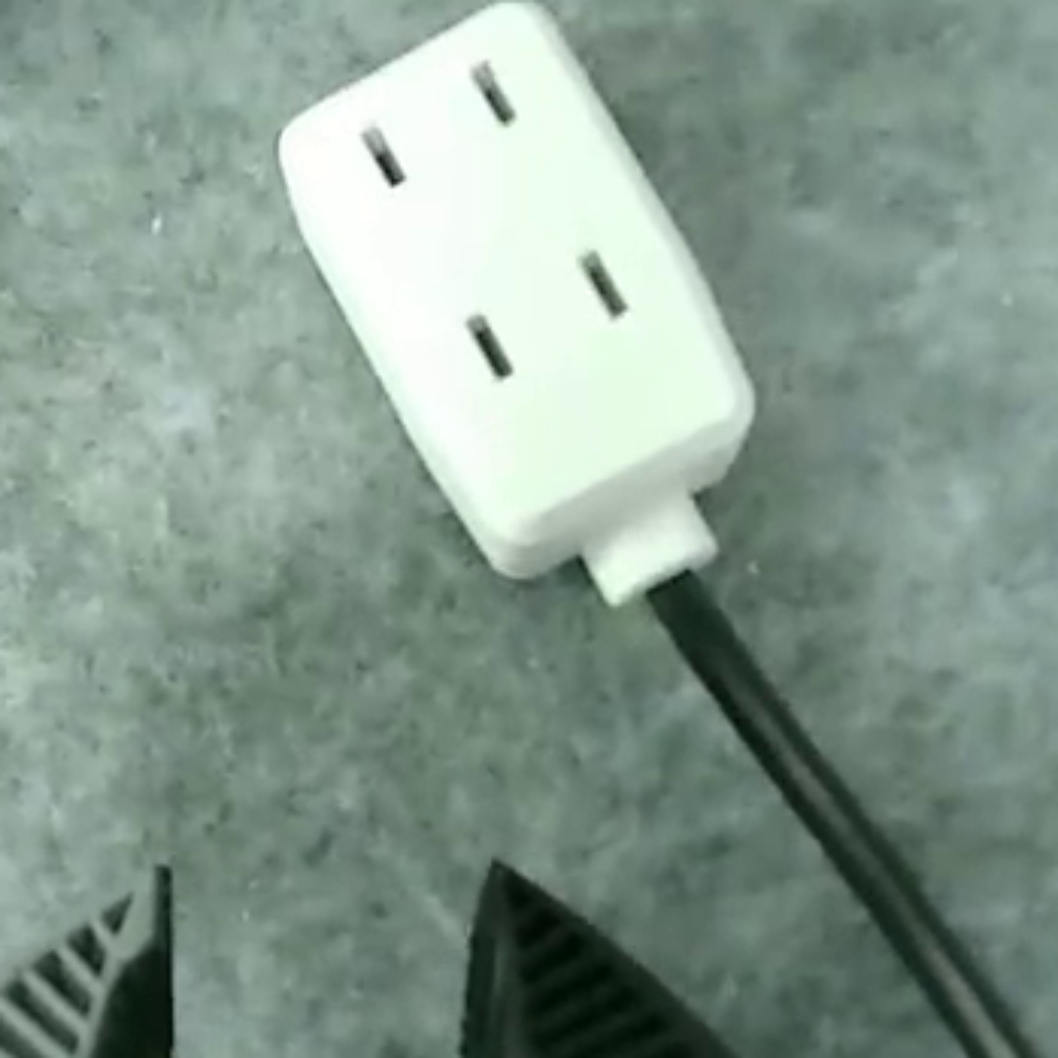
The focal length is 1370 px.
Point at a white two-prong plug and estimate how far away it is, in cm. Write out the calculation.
Location: (516, 283)
Edge pixels: (394, 63), (677, 572)
Size in pixels = sqrt((677 - 394)^2 + (572 - 63)^2) = 582 px
Actual size: about 5.8 cm
Distance from the camera = focal length * actual size / size in pixels = 1370 * 5.8 / 582 = 13.7 cm
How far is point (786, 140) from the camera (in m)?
0.149
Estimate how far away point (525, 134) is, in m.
0.134
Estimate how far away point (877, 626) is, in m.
0.142
